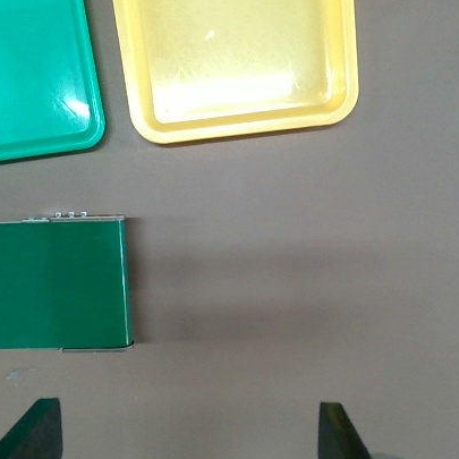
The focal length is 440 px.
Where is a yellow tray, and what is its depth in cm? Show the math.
Position in the image: (226, 58)
Opposite edges: (122, 62), (355, 49)
Apparent span = sqrt((355 - 122)^2 + (62 - 49)^2) = 233 px
Physical span ≈ 26.4 cm
Distance = focal length * physical span / apparent span = 440 * 26.4 / 233 = 49.9 cm
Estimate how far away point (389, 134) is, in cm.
53.0
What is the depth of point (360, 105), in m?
0.523
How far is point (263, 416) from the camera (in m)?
0.605
